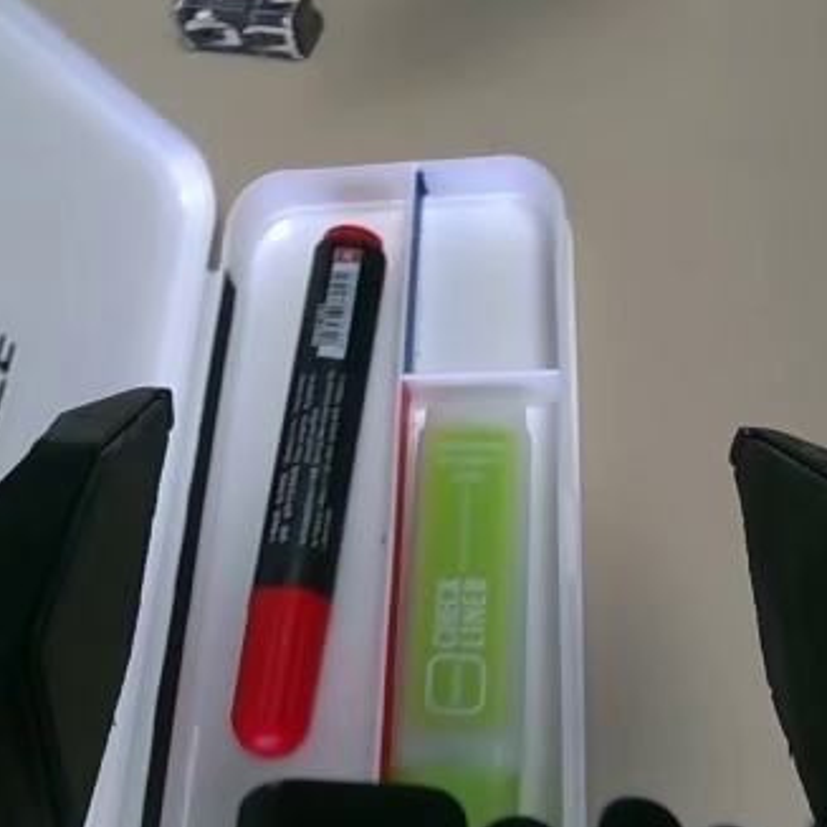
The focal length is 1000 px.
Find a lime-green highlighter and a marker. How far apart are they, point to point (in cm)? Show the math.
Lime-green highlighter: at (461, 628), depth ≈ 19.6 cm
Marker: at (292, 598), depth ≈ 20.2 cm
Offset in the image plane ≈ 3.4 cm
Depth offset = 20.2 − 19.6 = 0.6 cm
Total distance = √(offset in the image plane² + depth offset²) = √(3.4² + 0.6²) = 3.5 cm
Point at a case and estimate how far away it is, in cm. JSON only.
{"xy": [11, 198], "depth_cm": 20.3}
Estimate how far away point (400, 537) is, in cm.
21.1
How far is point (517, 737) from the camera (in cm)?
19.0
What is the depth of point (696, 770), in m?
0.191
